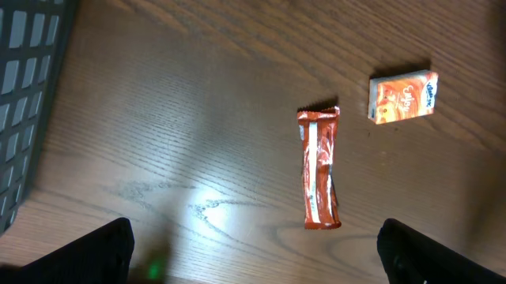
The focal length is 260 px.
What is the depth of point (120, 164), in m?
0.324
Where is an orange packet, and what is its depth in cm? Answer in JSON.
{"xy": [401, 94], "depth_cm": 29.6}
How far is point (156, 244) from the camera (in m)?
0.372
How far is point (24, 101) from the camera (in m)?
0.224
